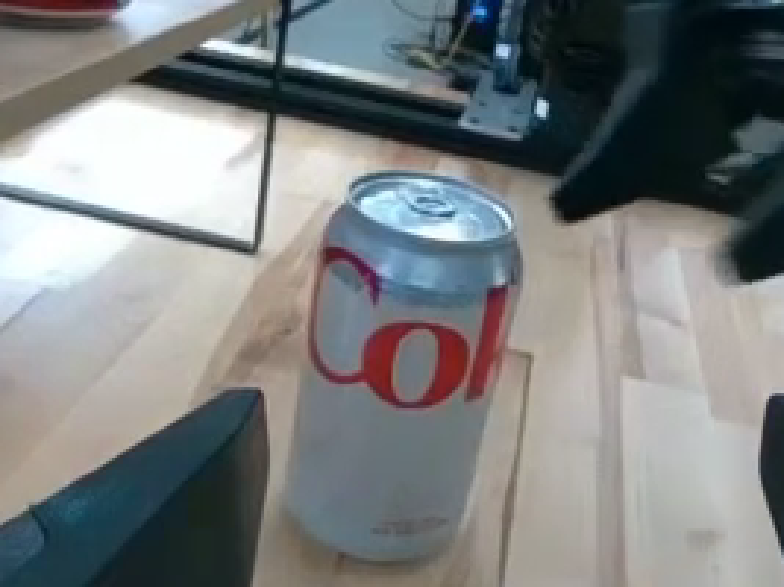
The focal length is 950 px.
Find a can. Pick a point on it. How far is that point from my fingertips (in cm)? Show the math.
Where the fingertips would meet: at (519, 433), depth ≈ 11.0 cm
Can: at (400, 365), depth ≈ 28.7 cm
Ahead = object depth - fingertip depth = 28.7 - 11.0 = 17.7 cm
Right of the fingertips ≈ -1.9 cm
Down from the fingertips ≈ 1.0 cm
Straight-line distance = √(ahead² + right² + down²) = √(17.7² + (-1.9)² + 1.0²) = 17.8 cm
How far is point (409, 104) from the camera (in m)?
0.783
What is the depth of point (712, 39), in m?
0.318
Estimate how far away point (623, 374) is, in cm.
47.8
